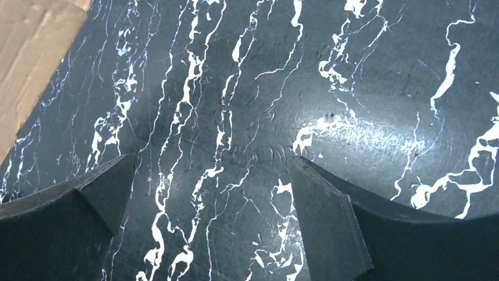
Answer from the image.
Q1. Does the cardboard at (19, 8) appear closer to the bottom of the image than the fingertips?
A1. no

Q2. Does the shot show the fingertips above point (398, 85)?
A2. no

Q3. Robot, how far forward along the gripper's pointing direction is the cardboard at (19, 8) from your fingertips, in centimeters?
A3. 14.4 centimetres

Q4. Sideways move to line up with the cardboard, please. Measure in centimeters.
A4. left 16.1 centimetres

